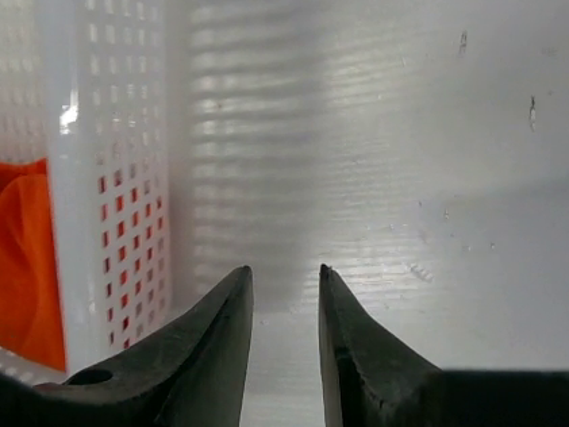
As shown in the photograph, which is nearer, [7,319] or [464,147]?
[464,147]

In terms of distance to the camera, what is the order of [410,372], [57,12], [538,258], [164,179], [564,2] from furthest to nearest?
1. [164,179]
2. [538,258]
3. [564,2]
4. [57,12]
5. [410,372]

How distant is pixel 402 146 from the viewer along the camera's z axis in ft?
0.706

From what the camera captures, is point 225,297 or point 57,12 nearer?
point 225,297

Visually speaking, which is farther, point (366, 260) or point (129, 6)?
point (366, 260)

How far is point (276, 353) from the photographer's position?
26.5 cm

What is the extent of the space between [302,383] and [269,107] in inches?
5.32

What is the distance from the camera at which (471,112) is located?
201mm

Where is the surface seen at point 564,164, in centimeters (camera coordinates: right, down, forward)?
(10.4, -1.8, 19.3)

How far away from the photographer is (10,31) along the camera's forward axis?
0.914ft

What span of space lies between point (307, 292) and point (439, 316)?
0.200ft

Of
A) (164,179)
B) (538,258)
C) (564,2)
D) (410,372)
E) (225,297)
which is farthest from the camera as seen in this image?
(164,179)

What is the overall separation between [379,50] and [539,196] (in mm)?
84

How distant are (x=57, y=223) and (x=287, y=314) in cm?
12.5

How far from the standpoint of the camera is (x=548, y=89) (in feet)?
0.621

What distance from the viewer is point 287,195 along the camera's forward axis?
0.789 ft

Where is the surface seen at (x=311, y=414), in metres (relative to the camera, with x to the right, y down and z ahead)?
(0.014, 0.101, 0.267)

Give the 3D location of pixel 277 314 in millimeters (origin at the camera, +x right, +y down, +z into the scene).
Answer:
(-3, 49, 259)

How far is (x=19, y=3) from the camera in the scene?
0.272 m

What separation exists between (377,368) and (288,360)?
19.0 cm

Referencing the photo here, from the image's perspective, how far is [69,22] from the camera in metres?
0.148

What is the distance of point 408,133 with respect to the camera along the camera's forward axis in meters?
0.213
